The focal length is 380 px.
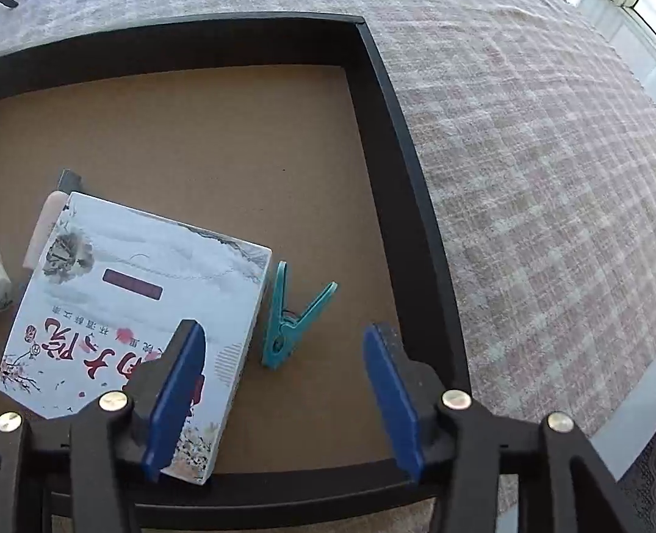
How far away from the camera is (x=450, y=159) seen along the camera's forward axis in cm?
27.6

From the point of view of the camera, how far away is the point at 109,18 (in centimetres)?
27.1

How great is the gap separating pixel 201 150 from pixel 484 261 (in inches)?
8.33

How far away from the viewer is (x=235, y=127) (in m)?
0.247

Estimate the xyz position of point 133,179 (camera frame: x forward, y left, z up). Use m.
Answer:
(0.219, 0.128, 0.056)

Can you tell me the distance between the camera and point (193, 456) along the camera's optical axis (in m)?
0.144

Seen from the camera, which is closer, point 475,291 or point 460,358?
point 460,358

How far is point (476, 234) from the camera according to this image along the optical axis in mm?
257

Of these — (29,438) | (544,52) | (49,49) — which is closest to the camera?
(29,438)

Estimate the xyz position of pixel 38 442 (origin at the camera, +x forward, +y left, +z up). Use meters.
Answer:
(0.058, 0.062, -0.042)

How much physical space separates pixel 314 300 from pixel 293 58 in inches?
7.83

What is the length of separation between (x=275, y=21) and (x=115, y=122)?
0.470 ft

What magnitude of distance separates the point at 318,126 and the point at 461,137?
0.399ft

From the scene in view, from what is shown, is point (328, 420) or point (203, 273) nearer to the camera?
point (203, 273)

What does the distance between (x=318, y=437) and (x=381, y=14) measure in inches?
15.47

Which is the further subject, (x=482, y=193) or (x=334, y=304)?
(x=482, y=193)

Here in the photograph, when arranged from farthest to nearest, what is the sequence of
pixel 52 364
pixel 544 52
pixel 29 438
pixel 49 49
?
pixel 544 52
pixel 49 49
pixel 52 364
pixel 29 438

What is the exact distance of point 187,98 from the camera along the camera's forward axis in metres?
0.248

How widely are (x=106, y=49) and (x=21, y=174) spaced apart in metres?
0.119

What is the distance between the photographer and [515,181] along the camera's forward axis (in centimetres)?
28.2

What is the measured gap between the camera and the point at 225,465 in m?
0.178

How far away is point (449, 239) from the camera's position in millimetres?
251

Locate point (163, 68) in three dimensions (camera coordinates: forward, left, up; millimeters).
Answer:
(250, 130, 159)
